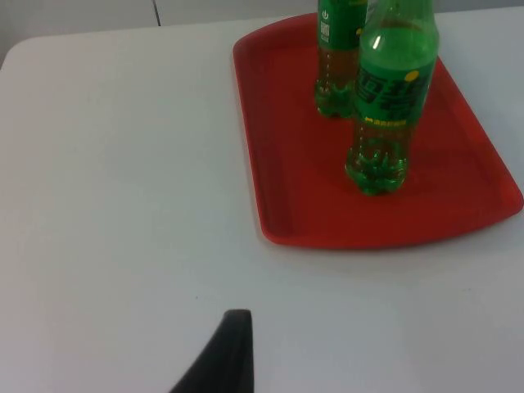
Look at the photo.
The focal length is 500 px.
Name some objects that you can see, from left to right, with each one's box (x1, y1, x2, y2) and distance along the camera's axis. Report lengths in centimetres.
- red tray: [233, 14, 523, 249], 51.6 cm
- green plastic bottle: [314, 0, 368, 117], 48.7 cm
- green plastic bottle: [346, 0, 439, 195], 38.5 cm

